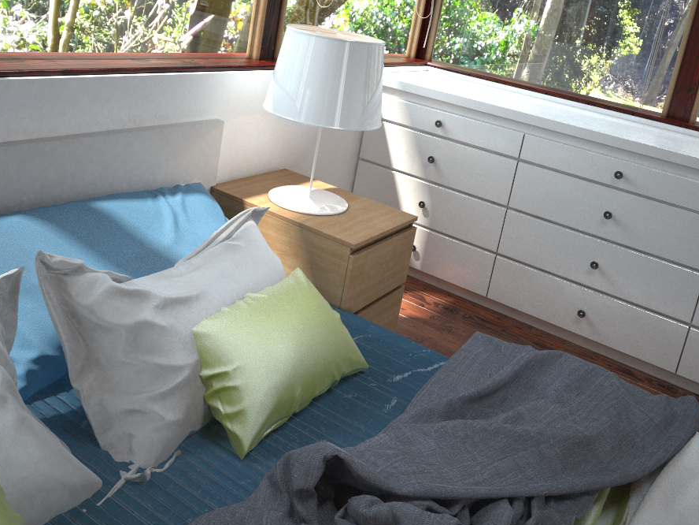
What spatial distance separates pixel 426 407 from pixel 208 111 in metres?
1.26

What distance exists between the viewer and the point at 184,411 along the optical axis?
150 centimetres

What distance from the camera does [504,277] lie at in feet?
9.76

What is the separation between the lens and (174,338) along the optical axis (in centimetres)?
152

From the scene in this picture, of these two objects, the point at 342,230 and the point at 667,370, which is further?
the point at 667,370

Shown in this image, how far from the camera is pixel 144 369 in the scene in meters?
1.49

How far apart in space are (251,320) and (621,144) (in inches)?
66.4

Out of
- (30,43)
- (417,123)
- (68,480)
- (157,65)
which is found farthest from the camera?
(417,123)

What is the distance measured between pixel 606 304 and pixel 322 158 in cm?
131

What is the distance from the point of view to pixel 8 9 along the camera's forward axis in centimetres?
170

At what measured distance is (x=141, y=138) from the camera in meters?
2.01

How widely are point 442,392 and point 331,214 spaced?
83 centimetres

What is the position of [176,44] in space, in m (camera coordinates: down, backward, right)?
(-0.72, -2.21, -0.58)

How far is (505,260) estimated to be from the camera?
295 cm

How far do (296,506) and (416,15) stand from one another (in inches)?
114

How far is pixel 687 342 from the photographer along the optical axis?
8.69 feet

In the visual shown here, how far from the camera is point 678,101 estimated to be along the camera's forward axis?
3.05 metres

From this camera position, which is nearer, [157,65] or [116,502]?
[116,502]

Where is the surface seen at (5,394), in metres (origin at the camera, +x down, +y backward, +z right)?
(0.22, -1.27, -0.60)

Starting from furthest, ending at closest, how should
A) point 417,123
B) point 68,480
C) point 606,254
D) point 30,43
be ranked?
point 417,123 > point 606,254 > point 30,43 > point 68,480

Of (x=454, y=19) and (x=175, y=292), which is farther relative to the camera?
(x=454, y=19)

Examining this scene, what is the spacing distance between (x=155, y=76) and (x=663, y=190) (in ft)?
6.10

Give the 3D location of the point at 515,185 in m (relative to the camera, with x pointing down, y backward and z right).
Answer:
(-0.32, -2.84, 0.69)
